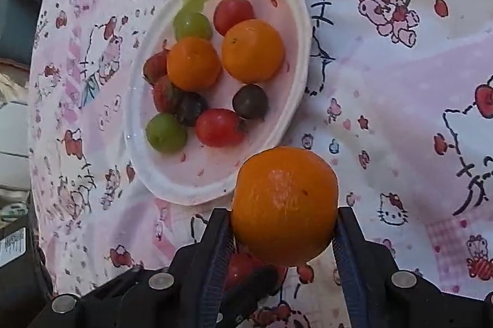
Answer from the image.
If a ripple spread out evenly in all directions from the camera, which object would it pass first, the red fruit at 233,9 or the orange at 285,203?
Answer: the orange
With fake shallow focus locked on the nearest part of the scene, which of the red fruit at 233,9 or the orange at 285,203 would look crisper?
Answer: the orange
